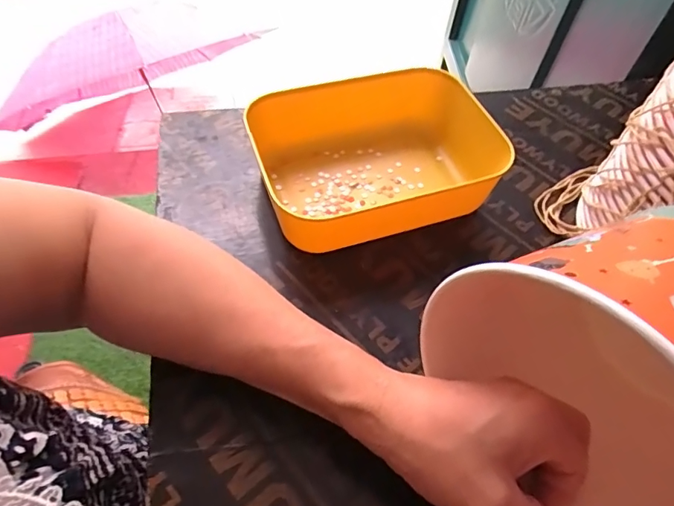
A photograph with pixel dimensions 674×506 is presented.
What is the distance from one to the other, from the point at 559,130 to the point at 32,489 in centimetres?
50.4

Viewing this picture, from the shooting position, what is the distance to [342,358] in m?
0.243

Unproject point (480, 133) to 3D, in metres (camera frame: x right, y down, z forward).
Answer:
(0.132, -0.110, 0.425)

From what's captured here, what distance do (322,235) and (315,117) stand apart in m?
0.133

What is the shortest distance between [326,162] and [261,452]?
9.82 inches

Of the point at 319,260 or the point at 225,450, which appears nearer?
the point at 225,450

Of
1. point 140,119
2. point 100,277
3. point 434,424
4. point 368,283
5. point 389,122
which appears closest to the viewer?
point 434,424

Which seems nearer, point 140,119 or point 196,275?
point 196,275

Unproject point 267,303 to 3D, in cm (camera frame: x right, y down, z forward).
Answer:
(-4.0, 2.9, 26.5)

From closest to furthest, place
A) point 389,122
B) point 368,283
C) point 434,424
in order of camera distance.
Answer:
1. point 434,424
2. point 368,283
3. point 389,122

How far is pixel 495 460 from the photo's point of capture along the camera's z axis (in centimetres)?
21.2

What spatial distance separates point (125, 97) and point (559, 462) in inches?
97.95

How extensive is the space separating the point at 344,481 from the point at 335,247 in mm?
161

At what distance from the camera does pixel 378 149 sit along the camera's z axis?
0.434 meters

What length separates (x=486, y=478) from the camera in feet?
0.693

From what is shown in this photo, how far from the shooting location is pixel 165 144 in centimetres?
42.2

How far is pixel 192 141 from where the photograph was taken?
1.400 ft

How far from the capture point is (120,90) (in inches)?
91.02

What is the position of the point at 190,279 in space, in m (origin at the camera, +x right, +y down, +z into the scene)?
(-0.084, 0.015, 0.266)

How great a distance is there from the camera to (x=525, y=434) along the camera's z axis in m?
0.217

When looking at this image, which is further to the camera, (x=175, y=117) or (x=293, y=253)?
(x=175, y=117)

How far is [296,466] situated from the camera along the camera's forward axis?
0.273 m

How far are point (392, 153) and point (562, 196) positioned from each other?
15.5cm
